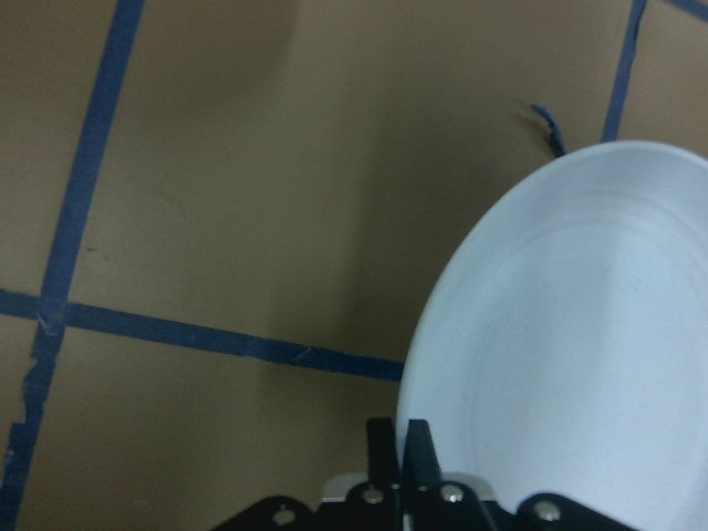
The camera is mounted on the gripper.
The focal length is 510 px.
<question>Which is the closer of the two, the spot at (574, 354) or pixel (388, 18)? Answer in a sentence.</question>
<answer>From the camera's viewpoint, the closer of the spot at (574, 354) and pixel (388, 18) is the spot at (574, 354).</answer>
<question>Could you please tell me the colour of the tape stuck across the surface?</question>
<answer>The tape is blue.</answer>
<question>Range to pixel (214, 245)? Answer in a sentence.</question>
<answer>Seen from the camera, pixel (214, 245) lies at a depth of 223 mm.</answer>
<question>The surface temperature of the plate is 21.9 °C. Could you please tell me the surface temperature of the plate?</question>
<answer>21.9 °C</answer>
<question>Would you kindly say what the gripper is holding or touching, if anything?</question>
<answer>The gripper's fingers are at the rim of the white plate and appear to be gripping it.</answer>
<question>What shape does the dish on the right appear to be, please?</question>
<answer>It appears to be round, with a curved rim.</answer>
